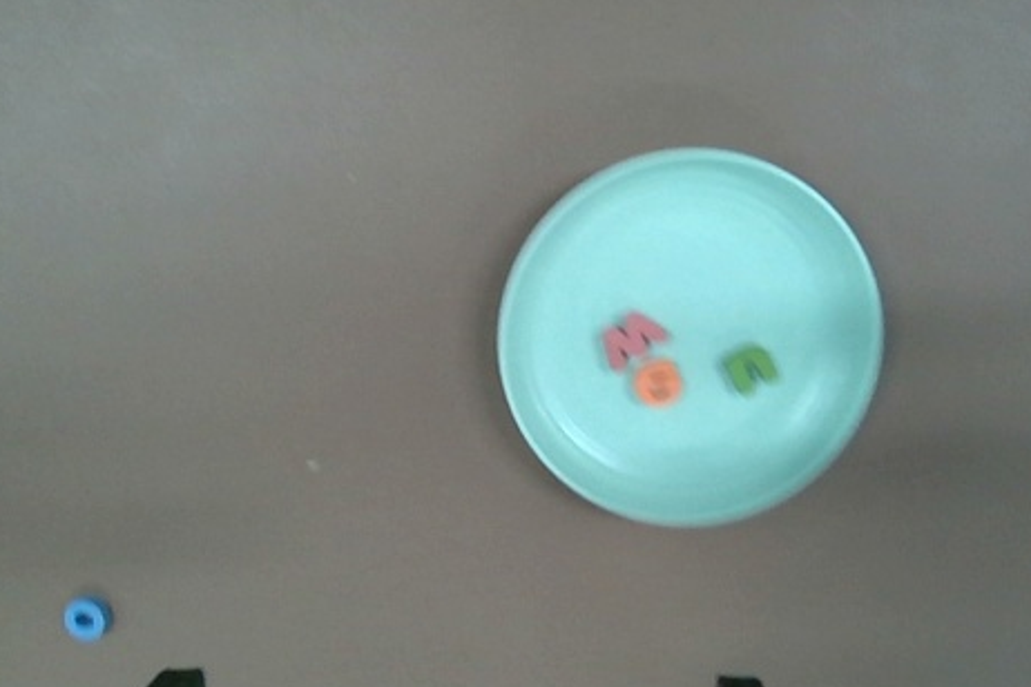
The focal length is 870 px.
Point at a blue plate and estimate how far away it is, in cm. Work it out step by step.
Position in the image: (690, 308)
Edge pixels: (555, 472), (824, 202)
Size in the image = sqrt((824 - 555)**2 + (472 - 202)**2) = 381 px
Physical size ~ 19.6 cm
Depth = focal length * physical size / size in the image = 870 * 19.6 / 381 = 44.8 cm
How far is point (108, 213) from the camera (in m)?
0.462
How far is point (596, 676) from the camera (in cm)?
52.3
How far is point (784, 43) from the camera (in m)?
0.435
